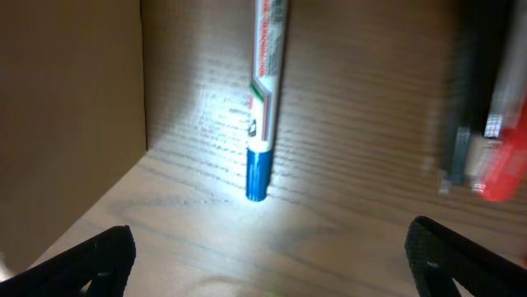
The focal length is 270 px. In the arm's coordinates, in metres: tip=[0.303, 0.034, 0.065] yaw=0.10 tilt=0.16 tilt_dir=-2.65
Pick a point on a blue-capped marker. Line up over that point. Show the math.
Blue-capped marker: pixel (258, 176)
Going straight down, the gripper lands at: (281, 144)
Error right in the image: about -0.012 m
Error up in the image: about -0.016 m
Image right, in the arm's axes = (cos(yaw), sin(yaw)) = (cos(0.10), sin(0.10)) = (0.995, 0.100)
Image up, in the arm's axes = (-sin(yaw), cos(yaw)) = (-0.100, 0.995)
Move = error right * image right + error up * image up = -0.012 * (0.995, 0.100) + (-0.016) * (-0.100, 0.995) = (-0.010, -0.017) m
Goal = tip + move = (0.303, 0.034) + (-0.010, -0.017) = (0.293, 0.017) m
Length of the move = sqrt((-0.010)^2 + (-0.017)^2) = 0.01972 m
Lined up to begin with (within 0.02 m)? 0.01972 < 0.02, so yes
